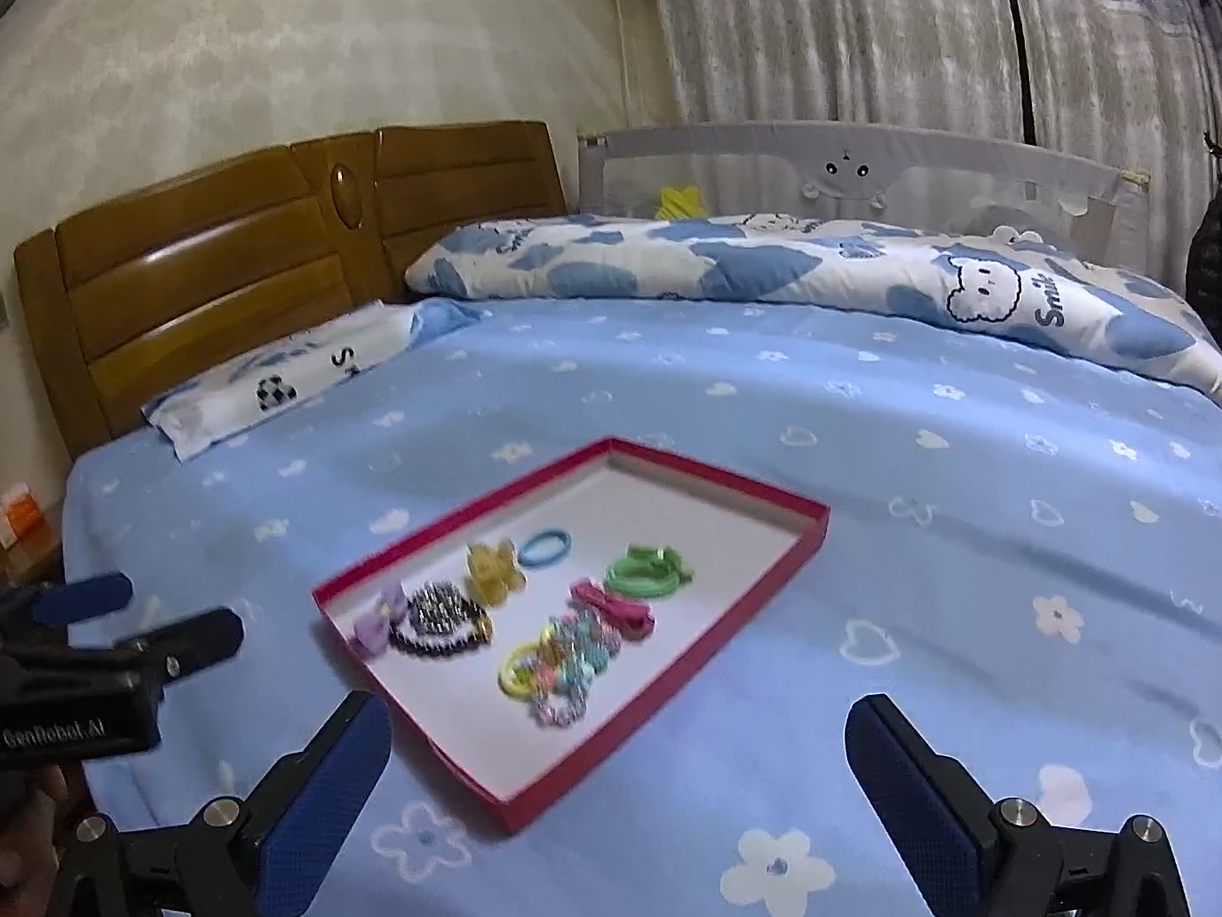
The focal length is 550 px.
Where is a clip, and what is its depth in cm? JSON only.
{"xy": [495, 573], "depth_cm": 33.3}
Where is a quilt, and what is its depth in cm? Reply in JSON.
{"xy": [781, 271], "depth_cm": 94.1}
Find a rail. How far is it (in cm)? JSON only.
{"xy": [870, 164], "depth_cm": 118.2}
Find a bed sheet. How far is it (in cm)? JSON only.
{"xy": [1003, 640], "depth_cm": 26.4}
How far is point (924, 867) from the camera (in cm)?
6.8
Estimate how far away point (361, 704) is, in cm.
9.9
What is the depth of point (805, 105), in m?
1.643
